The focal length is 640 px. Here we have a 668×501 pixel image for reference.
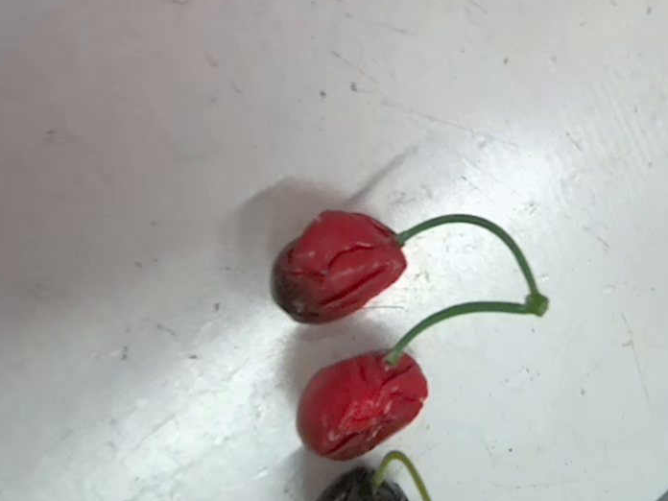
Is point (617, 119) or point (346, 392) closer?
point (346, 392)

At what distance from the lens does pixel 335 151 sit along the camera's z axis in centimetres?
16.0

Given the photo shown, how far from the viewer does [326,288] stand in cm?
14.2

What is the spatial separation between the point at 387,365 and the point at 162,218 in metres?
0.061

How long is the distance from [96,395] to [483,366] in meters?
0.101

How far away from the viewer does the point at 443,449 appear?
18.7cm

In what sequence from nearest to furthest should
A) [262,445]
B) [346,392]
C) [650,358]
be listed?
[346,392], [262,445], [650,358]

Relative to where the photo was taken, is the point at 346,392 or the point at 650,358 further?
the point at 650,358

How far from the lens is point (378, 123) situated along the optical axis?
16.1 centimetres

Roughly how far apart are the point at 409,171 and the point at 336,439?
2.52 inches

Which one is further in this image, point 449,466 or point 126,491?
point 449,466

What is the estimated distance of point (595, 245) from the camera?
7.27 inches

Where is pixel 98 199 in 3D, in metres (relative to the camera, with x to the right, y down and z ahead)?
(-0.050, -0.011, 0.151)

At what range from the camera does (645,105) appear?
0.178 meters

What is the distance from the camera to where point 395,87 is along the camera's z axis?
160mm

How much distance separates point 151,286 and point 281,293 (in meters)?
0.032

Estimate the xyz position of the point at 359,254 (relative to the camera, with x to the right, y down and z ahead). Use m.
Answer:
(0.007, 0.001, 0.144)

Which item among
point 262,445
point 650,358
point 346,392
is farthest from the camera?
point 650,358

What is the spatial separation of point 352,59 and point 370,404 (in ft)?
0.253

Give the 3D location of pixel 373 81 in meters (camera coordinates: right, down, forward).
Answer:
(0.011, -0.039, 0.158)

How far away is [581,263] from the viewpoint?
18.4 cm

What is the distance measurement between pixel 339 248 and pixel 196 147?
40 mm

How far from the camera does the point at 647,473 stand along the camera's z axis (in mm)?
210
